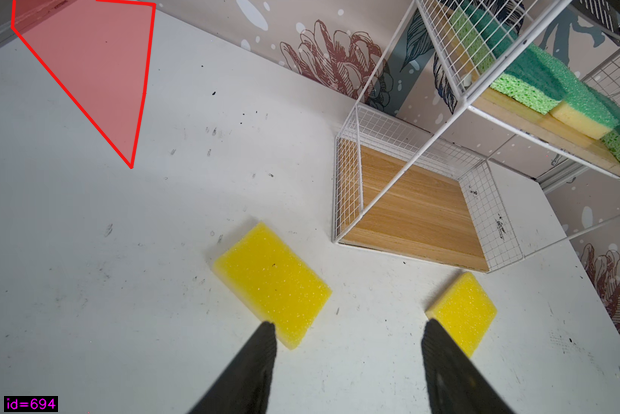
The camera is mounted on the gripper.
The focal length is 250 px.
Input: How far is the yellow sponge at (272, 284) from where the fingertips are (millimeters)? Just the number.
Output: 199
